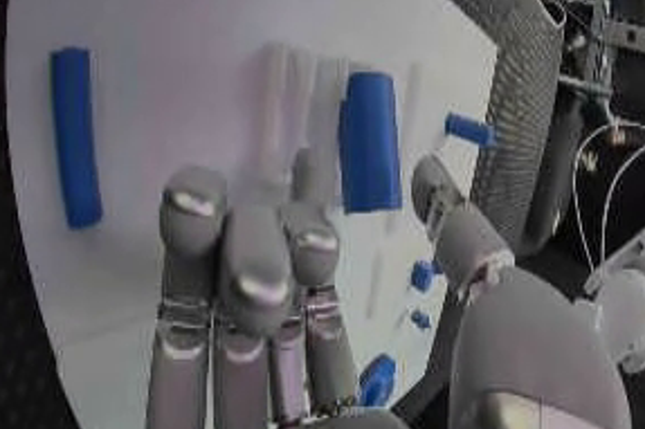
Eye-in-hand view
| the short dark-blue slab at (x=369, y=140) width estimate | 2.9 centimeters |
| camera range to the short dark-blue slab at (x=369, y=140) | 15.0 centimeters |
